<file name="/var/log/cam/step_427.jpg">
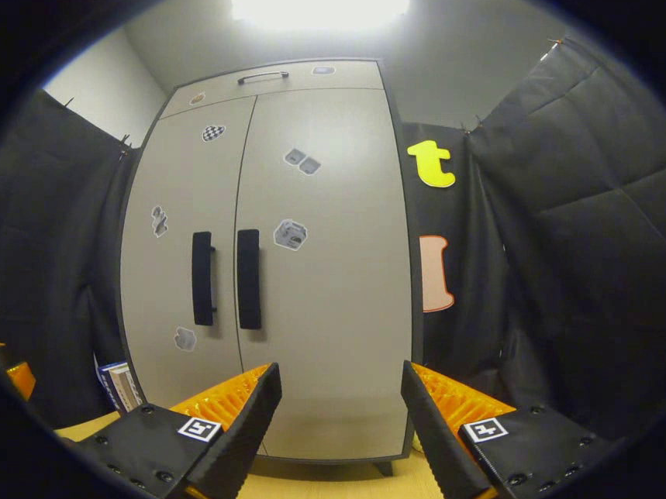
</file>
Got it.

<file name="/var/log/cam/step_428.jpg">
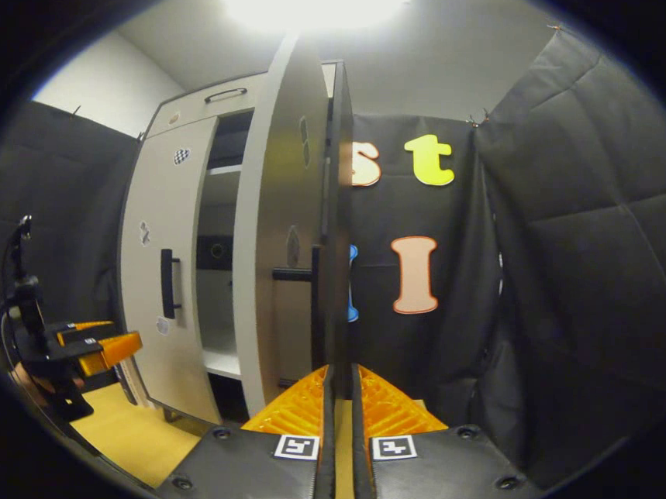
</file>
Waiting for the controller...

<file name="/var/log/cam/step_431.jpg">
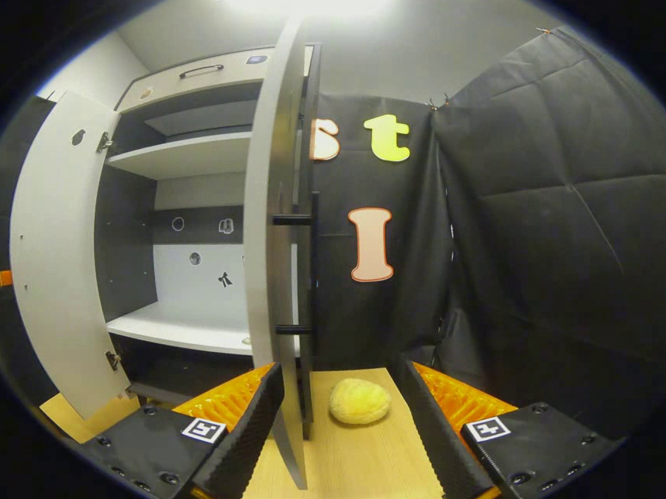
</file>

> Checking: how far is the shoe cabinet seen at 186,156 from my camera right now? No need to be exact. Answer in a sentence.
It's roughly 37 cm from the lens.
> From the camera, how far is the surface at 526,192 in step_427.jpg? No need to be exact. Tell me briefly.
48 cm.
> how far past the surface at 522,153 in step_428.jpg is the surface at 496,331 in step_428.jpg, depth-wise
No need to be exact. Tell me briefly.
Just about 14 cm.
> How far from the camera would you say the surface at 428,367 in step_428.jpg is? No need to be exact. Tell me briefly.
Somewhere near 65 cm.
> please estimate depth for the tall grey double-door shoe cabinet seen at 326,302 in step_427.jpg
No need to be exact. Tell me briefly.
Somewhere near 32 cm.
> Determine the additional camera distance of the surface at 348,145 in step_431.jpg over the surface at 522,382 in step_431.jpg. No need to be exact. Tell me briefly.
Roughly 33 cm.
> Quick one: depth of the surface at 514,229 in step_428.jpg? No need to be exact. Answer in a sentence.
It's roughly 54 cm from the lens.
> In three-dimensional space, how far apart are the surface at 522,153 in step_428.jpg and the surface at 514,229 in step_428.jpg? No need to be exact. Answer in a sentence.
They're about 24 cm apart.
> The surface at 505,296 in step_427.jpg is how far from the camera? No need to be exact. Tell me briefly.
Depth: 63 cm.
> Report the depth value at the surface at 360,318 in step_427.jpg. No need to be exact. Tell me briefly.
About 32 cm from the camera.
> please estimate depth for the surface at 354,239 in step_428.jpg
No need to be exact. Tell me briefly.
Close to 70 cm.
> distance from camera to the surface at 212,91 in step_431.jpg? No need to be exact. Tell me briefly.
34 cm from the camera.
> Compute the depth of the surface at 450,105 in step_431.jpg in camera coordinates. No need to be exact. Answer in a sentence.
It's roughly 64 cm from the lens.
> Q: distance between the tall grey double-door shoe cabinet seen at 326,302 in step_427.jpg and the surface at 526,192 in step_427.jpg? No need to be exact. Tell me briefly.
Straight line: 58 cm.
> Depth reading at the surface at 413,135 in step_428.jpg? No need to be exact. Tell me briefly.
Roughly 74 cm.
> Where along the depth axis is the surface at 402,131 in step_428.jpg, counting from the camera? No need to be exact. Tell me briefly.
About 74 cm from the camera.
